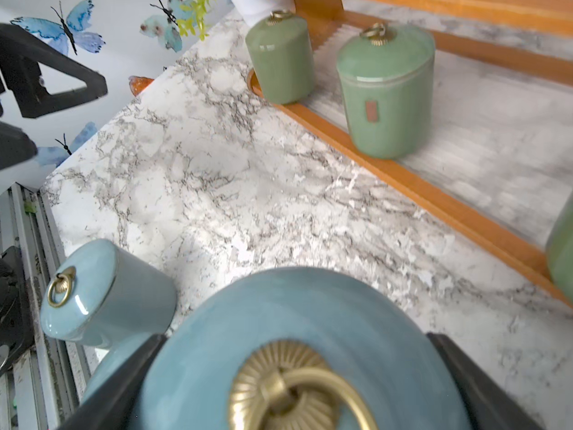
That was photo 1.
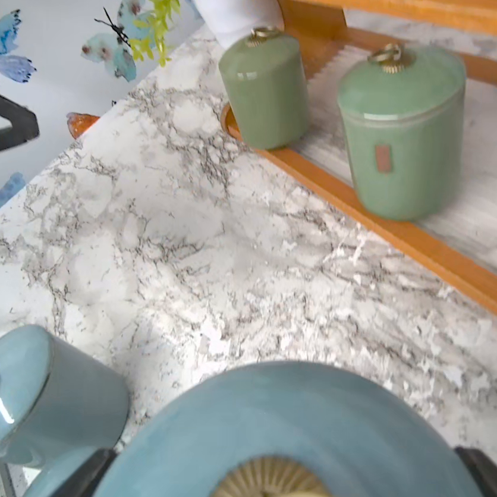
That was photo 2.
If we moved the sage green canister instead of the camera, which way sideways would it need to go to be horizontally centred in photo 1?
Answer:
Left
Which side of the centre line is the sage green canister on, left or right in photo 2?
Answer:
Right
